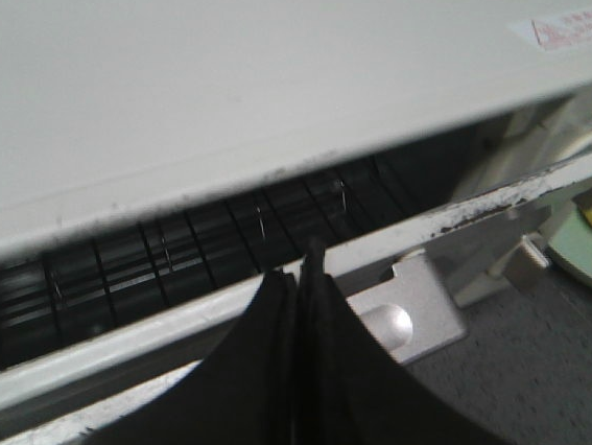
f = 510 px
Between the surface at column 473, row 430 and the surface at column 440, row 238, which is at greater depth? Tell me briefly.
the surface at column 440, row 238
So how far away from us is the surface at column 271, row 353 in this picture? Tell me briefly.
Roughly 3.3 in.
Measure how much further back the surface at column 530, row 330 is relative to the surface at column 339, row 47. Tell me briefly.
6.4 in.
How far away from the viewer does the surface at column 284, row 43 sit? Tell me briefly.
Depth: 6.6 in.
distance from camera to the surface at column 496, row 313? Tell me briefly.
13.3 in.
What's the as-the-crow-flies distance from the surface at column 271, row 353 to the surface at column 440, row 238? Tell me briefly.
Somewhere around 4.9 in.
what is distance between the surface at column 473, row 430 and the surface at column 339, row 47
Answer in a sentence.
They're about 5.3 in apart.
